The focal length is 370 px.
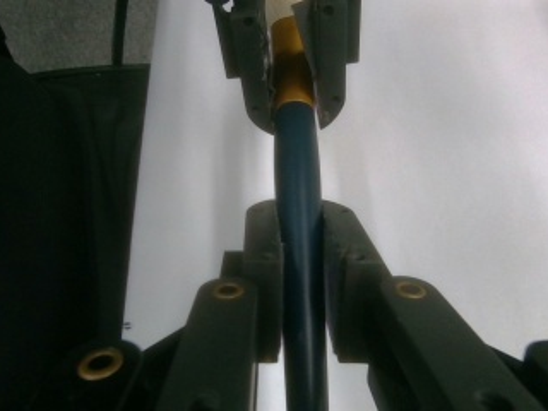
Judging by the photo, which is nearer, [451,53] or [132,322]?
[132,322]

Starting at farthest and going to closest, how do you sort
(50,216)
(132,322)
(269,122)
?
(50,216) > (132,322) > (269,122)

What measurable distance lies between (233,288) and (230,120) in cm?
14.0

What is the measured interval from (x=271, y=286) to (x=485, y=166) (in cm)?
16.5

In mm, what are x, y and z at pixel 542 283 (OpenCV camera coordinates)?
(120, 35, 170)

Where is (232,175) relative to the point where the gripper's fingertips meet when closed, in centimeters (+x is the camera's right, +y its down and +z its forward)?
(-2.6, -2.1, 6.9)

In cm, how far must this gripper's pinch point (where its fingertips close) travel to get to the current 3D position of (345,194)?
7.5

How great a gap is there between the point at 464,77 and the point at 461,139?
4.3 centimetres

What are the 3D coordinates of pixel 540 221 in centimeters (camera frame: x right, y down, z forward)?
(12.8, 0.8, 18.2)

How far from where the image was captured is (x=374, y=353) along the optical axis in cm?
7.0

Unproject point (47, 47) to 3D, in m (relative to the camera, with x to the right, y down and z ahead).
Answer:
(-0.641, -0.448, 1.023)

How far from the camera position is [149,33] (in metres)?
1.047

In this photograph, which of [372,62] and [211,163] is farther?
[372,62]

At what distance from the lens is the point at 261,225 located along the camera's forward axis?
8.5 cm

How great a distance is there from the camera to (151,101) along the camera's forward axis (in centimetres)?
19.5

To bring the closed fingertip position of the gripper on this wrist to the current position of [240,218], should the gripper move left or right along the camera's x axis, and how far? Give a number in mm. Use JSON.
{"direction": "left", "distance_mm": 21}

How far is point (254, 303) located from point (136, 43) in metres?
1.147

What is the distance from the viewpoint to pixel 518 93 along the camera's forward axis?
0.212 meters

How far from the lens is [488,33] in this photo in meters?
0.229

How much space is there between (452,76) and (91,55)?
107.2cm

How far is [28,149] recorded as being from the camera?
0.219 m

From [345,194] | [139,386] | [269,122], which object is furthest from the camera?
[345,194]

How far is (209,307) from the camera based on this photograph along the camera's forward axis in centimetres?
6.2

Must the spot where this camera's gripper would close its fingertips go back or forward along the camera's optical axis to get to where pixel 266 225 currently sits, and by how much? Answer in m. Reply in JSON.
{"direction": "back", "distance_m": 0.027}

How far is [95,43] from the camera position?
1.039 m

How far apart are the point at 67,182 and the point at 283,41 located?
177 millimetres

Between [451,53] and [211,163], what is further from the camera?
[451,53]
